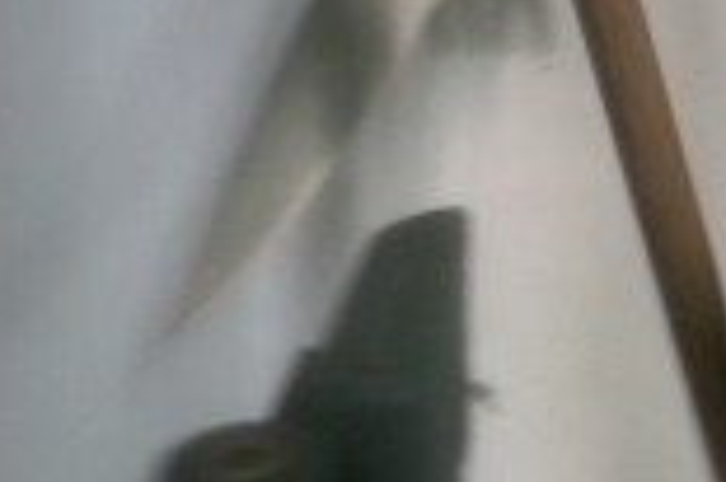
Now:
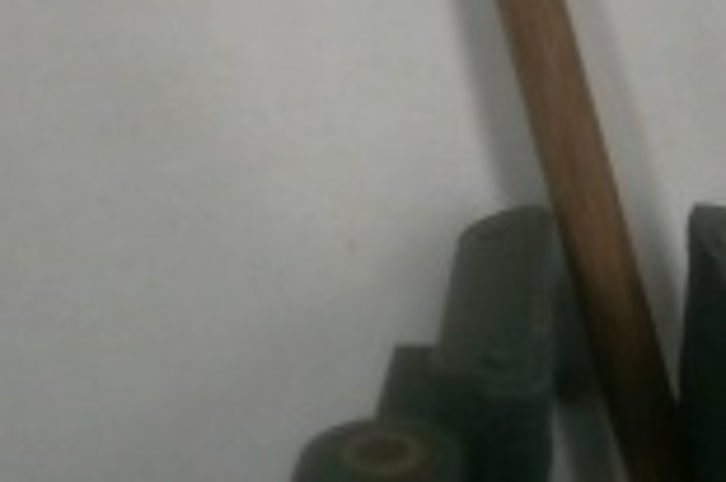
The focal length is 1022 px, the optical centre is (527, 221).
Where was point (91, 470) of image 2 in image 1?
out of view
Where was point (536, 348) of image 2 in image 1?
on the gripper
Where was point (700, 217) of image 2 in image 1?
on the gripper
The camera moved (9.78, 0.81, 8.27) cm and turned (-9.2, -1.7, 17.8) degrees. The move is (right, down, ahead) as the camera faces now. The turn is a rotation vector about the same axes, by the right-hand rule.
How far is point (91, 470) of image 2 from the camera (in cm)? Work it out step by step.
Same point in image 1: out of view, so can't triangulate
Depth by eye ~ 10.5 cm
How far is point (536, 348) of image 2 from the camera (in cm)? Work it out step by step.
Same point in image 1: it moves with the camera, so can't triangulate
Depth by eye ~ 7.3 cm
